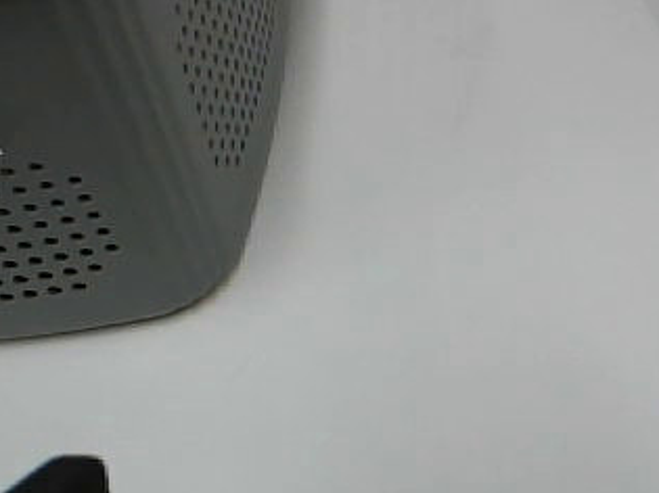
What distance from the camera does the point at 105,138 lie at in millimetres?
378

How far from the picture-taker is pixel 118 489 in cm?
41.6

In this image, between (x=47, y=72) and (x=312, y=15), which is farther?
(x=312, y=15)

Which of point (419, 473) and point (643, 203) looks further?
point (643, 203)

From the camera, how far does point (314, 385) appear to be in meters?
0.432

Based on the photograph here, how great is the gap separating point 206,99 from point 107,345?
0.395ft

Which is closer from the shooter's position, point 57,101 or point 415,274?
point 57,101

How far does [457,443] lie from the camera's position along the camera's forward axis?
402mm

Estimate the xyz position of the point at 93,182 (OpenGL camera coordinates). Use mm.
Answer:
(-87, 24, -393)

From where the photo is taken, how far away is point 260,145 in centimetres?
51.1

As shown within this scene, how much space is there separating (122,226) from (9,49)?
0.311 feet

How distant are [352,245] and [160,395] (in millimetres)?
110

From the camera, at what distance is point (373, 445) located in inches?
16.06

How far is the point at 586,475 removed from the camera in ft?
1.258

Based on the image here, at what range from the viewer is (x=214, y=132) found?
43.8 centimetres

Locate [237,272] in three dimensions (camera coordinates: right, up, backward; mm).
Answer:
(-42, -12, -480)

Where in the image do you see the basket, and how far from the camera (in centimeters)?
(80, 195), 39.7 centimeters

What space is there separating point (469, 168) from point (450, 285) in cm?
7.3
